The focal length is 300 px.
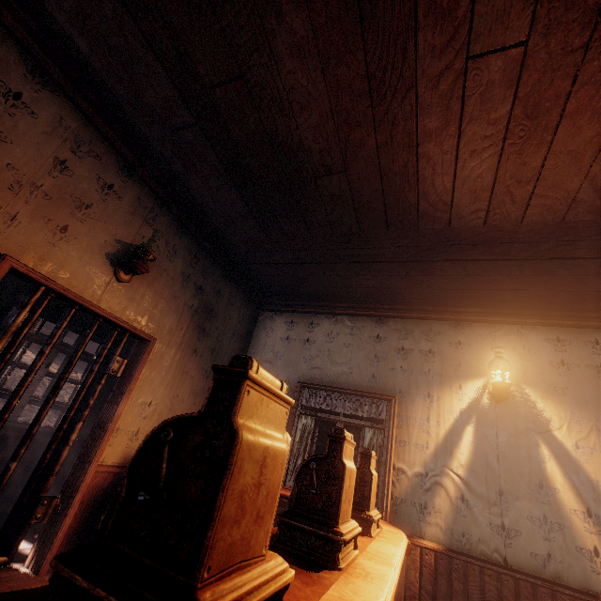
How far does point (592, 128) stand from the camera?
86.7 inches

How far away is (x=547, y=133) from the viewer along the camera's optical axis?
2.30 meters

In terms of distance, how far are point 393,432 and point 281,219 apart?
127 inches

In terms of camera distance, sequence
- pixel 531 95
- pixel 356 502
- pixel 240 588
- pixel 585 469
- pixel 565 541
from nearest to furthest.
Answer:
pixel 240 588 < pixel 531 95 < pixel 356 502 < pixel 565 541 < pixel 585 469

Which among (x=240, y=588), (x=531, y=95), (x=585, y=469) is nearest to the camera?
(x=240, y=588)

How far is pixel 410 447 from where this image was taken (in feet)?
13.2

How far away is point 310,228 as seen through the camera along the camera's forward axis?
151 inches

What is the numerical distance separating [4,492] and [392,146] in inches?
245

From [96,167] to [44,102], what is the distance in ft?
1.91

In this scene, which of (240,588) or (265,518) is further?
(265,518)

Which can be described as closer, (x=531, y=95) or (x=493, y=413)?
(x=531, y=95)

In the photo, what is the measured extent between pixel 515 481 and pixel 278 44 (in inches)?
196

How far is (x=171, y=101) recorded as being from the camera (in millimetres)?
2758

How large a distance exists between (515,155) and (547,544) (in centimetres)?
395

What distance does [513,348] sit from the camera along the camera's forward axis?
4.23m

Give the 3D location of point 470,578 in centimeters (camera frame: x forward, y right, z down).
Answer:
(322, 182, 298)

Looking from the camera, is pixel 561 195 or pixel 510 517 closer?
pixel 561 195

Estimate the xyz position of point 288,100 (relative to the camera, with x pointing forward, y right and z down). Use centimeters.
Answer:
(252, -10, -167)

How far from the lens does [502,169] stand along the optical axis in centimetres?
262

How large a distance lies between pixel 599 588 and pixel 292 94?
5.42 meters

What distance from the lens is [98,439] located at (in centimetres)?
311

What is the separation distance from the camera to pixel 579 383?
379 cm

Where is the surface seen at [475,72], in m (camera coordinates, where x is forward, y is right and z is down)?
(2.07, 1.21, -1.57)
